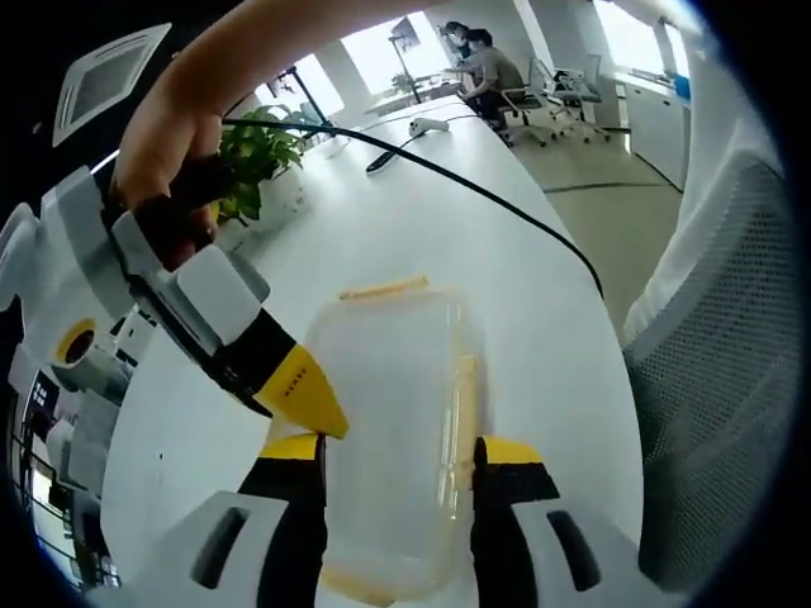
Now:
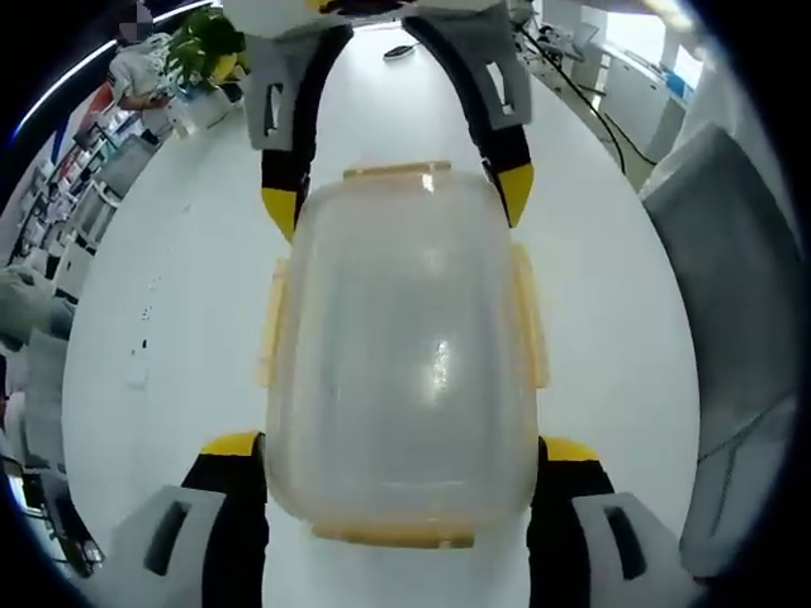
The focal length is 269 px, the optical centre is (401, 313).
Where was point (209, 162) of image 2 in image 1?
hidden
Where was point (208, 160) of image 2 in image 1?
hidden
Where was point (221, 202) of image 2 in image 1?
hidden
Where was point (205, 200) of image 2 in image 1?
hidden
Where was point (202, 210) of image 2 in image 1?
hidden
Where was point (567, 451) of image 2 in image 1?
on the gripper
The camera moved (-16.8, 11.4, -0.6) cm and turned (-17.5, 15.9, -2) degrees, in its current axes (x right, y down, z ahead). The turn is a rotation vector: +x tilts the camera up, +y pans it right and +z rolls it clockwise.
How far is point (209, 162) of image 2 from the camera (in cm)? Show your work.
Match in image 1: hidden, so can't triangulate
Estimated depth ≈ 33.5 cm
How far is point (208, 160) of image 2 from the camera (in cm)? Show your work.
Match in image 1: hidden, so can't triangulate
Estimated depth ≈ 34.1 cm
